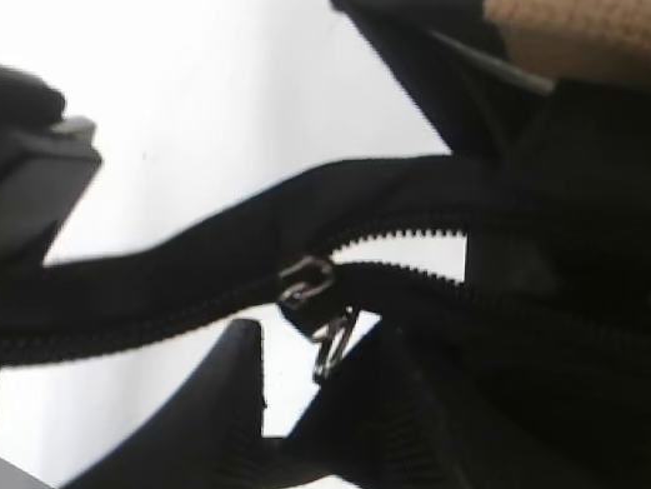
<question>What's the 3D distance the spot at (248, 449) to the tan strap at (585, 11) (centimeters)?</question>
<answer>approx 8.4 centimeters</answer>
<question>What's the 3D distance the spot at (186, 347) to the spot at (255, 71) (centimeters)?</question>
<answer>approx 16.7 centimeters</answer>
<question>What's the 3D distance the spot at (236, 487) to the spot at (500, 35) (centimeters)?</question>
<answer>approx 8.0 centimeters</answer>
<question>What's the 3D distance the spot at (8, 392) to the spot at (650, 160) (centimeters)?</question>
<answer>approx 48.6 centimeters</answer>
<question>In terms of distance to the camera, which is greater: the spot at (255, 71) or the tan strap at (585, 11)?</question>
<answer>The spot at (255, 71).</answer>
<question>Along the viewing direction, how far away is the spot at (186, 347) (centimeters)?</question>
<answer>About 36.9 centimeters.</answer>
